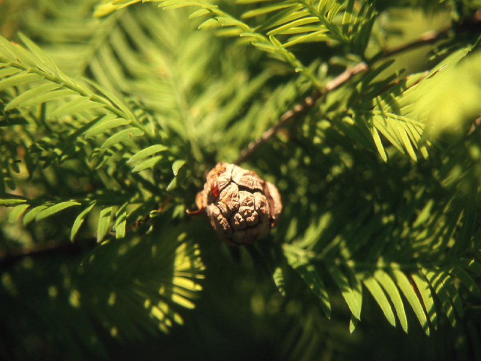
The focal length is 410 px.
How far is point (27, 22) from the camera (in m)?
0.14
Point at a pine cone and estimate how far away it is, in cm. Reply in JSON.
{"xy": [238, 204], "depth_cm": 9.6}
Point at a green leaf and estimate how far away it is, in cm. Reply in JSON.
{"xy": [410, 298], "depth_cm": 9.6}
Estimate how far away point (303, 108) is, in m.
0.11
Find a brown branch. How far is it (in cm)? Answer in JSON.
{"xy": [299, 111], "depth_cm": 11.4}
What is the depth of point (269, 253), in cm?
10.9
